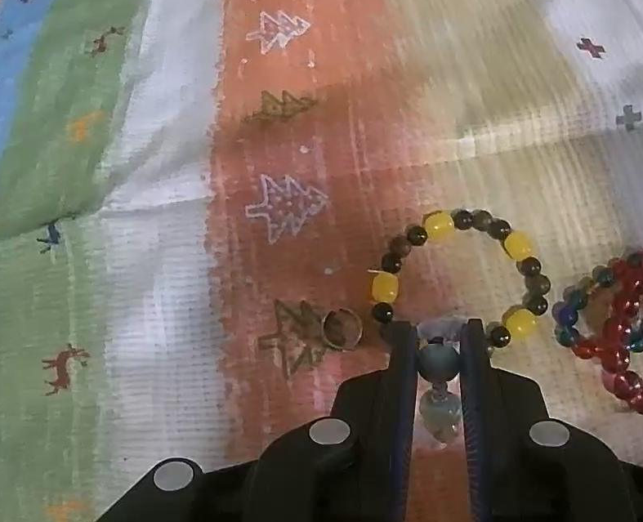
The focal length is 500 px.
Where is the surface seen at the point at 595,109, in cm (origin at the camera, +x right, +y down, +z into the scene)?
(14.8, -8.3, 23.6)

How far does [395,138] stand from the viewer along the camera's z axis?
0.26m

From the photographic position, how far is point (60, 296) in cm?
26.3

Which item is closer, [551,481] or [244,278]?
[551,481]

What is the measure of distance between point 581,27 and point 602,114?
0.07 m

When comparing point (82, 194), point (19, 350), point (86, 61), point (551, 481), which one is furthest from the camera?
point (86, 61)

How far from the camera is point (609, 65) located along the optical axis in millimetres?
245

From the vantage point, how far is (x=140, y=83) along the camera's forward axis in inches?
12.26

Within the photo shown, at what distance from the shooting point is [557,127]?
0.783 ft

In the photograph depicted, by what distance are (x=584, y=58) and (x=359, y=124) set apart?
0.466 ft

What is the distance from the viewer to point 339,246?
245 mm

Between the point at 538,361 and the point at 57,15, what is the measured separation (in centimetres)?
46.1

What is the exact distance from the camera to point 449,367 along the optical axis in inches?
4.45

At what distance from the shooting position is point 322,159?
10.26 inches

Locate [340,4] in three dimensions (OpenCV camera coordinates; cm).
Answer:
(0.6, -17.0, 30.5)

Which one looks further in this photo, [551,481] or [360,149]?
[360,149]

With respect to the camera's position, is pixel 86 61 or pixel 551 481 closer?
pixel 551 481

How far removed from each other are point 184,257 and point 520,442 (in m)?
0.21

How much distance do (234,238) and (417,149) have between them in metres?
0.10

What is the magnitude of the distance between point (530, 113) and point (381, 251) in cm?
11.1

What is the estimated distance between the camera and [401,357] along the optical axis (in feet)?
0.35

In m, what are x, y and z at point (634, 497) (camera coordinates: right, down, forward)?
(0.045, 0.038, 0.060)

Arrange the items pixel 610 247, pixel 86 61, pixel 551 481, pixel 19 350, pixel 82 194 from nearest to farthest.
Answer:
pixel 551 481 → pixel 610 247 → pixel 19 350 → pixel 82 194 → pixel 86 61
